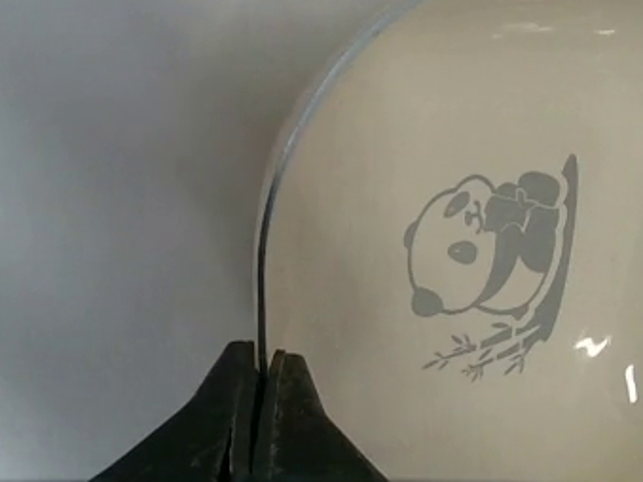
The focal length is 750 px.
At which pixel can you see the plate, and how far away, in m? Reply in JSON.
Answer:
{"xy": [562, 240], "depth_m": 0.196}

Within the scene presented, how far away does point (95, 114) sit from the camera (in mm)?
157

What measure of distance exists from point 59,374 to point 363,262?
7.6 cm

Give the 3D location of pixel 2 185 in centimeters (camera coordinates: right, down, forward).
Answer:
(-6.7, -1.2, 15.4)

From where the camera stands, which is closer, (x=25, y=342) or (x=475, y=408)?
(x=25, y=342)

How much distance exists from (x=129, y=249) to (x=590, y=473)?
0.484 feet

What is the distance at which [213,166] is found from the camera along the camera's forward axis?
6.71 inches

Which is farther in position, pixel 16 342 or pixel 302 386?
pixel 16 342

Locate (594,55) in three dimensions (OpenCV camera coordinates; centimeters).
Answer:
(6.6, -4.5, 18.5)

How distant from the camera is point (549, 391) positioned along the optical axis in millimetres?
208

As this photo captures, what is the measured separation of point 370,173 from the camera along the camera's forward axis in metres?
0.173

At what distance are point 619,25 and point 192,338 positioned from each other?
128mm

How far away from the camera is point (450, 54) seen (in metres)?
0.172

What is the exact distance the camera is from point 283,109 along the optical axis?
173 millimetres

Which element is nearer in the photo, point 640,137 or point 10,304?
point 10,304

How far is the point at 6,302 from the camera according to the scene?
6.36 inches

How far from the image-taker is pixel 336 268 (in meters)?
0.177

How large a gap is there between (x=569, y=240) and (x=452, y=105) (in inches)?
2.01
